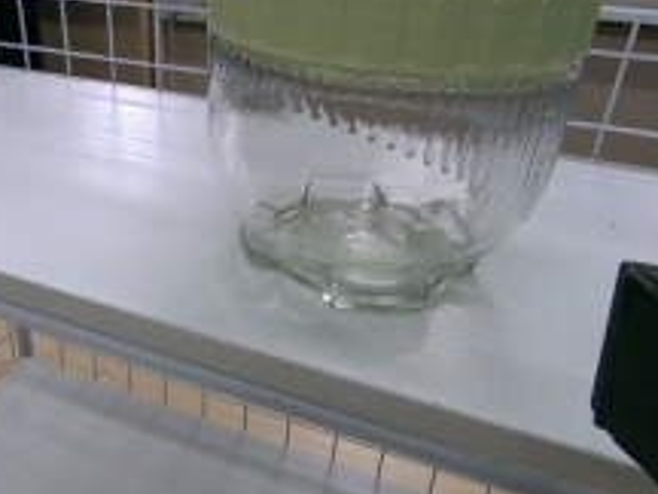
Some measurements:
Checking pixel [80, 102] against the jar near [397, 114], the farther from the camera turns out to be pixel [80, 102].
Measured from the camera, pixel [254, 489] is 0.346 m away.
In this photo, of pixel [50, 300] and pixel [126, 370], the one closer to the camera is pixel [50, 300].
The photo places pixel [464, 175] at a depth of 0.134 m.
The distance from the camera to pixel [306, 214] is 0.142 m.
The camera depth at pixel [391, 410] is 0.136 m.
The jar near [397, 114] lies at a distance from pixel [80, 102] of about 0.192 m.
